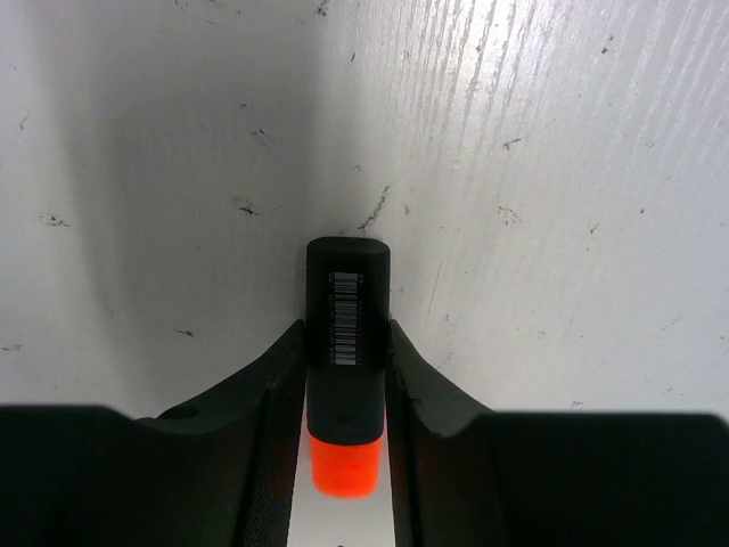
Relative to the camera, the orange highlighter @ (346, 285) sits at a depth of 12.7 cm.
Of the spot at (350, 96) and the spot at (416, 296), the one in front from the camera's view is the spot at (350, 96).
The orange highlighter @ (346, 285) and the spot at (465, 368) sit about 6.0 cm from each other.
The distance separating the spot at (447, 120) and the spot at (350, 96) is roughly 2.5 cm.
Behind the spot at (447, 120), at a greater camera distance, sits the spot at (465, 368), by 4.5 cm.
